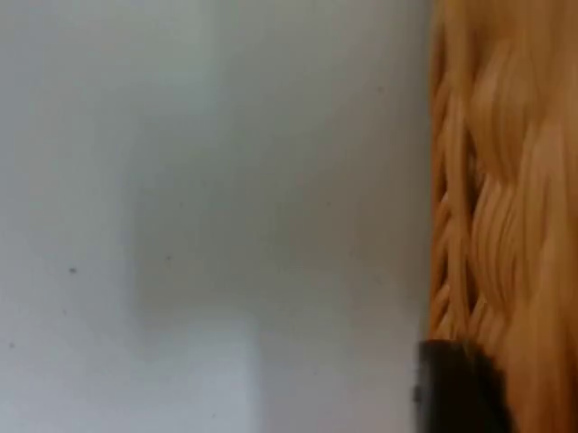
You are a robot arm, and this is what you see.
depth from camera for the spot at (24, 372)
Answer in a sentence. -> The spot at (24, 372) lies at roughly 118 millimetres from the camera.
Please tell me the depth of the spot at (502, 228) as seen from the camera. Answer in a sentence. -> The camera is separated from the spot at (502, 228) by 87 millimetres.
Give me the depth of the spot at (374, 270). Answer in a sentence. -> Looking through the camera, the spot at (374, 270) is about 142 millimetres away.
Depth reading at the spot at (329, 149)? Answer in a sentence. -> The range from the camera to the spot at (329, 149) is 130 millimetres.
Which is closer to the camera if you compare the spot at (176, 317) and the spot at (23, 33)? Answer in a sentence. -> Of the spot at (176, 317) and the spot at (23, 33), the lower depth value goes to the spot at (23, 33).
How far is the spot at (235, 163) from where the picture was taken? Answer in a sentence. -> Along the camera's viewing axis, the spot at (235, 163) is 123 millimetres out.
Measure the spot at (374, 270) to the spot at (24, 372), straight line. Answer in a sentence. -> The distance of the spot at (374, 270) from the spot at (24, 372) is about 84 millimetres.
